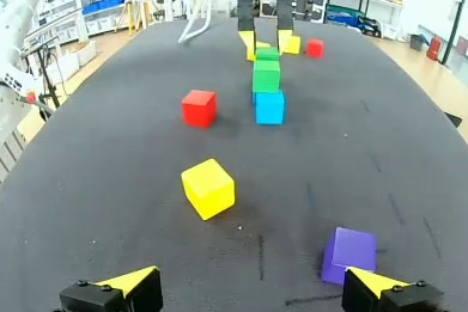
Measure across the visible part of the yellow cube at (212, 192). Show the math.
True span ≈ 4.0 cm
Endpoints: (197, 165), (222, 210)
Apparent span = √((222 - 197)² + (210 - 165)²) = 51 px
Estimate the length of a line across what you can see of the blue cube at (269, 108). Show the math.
True span ≈ 3.5 cm
Endpoints: (269, 92), (269, 123)
Apparent span = 123 - 92 = 31 px
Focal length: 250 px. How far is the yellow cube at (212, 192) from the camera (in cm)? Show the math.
Distance from the camera = focal length × true span / apparent span = 250 × 4.0 / 51 = 19.6 cm
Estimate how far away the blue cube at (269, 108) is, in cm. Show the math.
Distance from the camera = focal length × true span / apparent span = 250 × 3.5 / 31 = 28.2 cm
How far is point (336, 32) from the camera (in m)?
0.587
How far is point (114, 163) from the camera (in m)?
0.237
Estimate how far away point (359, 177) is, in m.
0.234
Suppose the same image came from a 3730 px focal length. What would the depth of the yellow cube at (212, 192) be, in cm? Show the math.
Distance from the camera = focal length × true span / apparent span = 3730 × 4.0 / 51 = 292.5 cm
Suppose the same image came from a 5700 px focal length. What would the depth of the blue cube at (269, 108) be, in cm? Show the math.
Distance from the camera = focal length × true span / apparent span = 5700 × 3.5 / 31 = 643.5 cm
